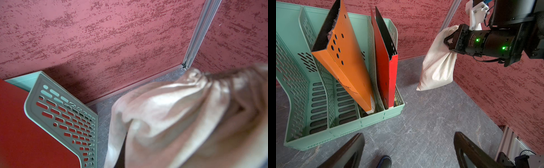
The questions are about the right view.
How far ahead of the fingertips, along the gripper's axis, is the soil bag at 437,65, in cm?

26.8 cm.

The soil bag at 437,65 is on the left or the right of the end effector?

Right.

